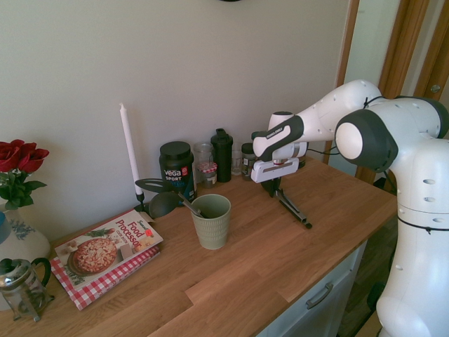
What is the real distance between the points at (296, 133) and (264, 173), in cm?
33.3
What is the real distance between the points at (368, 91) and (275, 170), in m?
0.52
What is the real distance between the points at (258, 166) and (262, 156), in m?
0.14
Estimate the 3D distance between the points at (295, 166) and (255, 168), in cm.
17.7
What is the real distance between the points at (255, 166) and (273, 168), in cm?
7.4
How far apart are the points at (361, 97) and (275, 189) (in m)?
0.60
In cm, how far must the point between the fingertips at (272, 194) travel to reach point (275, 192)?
1.8
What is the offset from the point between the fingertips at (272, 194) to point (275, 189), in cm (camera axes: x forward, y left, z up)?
-1.4, -0.9, 2.4
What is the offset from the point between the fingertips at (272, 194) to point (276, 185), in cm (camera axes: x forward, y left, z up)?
-2.9, -1.2, 3.9
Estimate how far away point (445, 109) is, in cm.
50.1
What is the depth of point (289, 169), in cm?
106.8
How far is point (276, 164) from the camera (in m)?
1.01
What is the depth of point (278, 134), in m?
0.77
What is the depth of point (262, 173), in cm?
101.4
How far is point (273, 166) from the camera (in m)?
1.02
